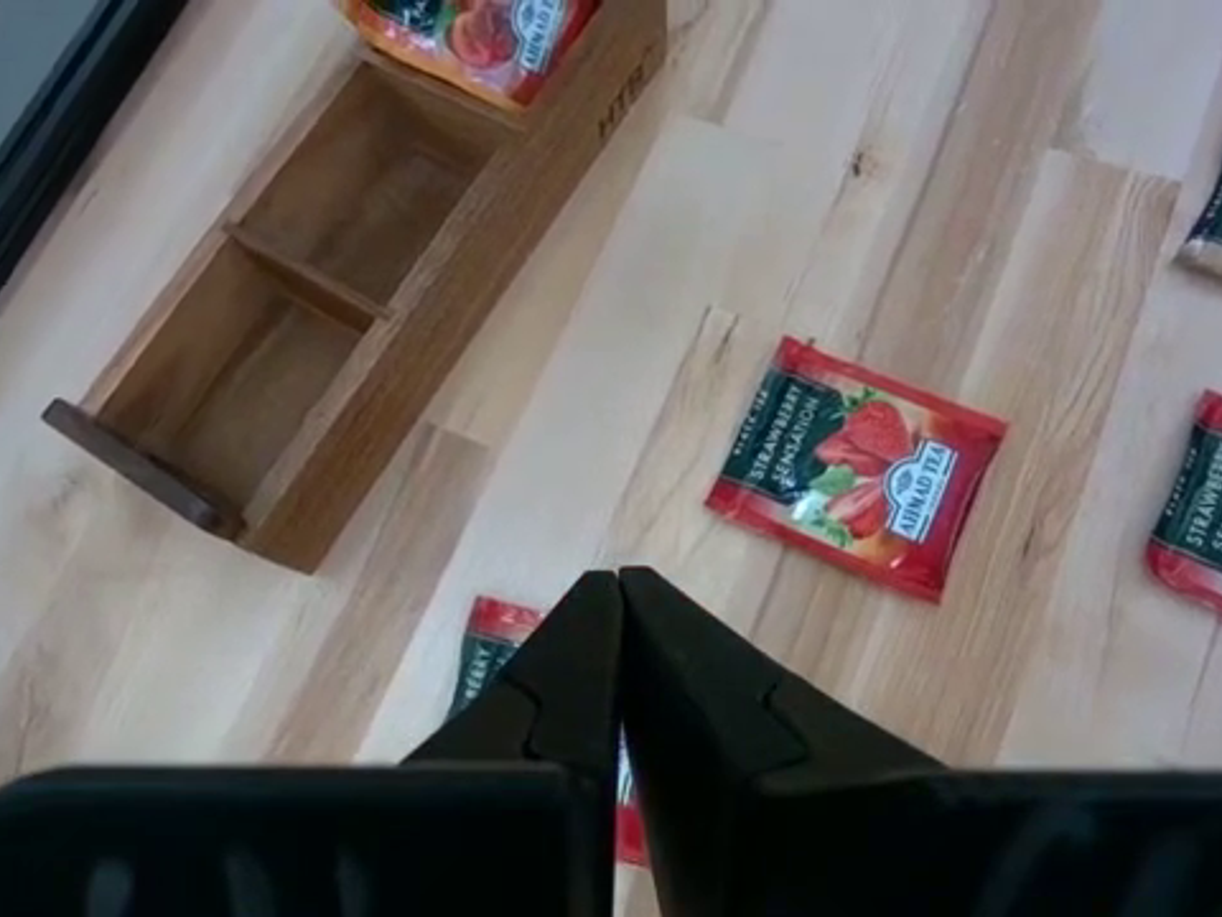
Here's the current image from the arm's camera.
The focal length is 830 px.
The brown wooden tray appears at a camera distance of 29.9 centimetres.
Side to side, the width of the red strawberry sachet at (861,457) is about 7.4 centimetres.
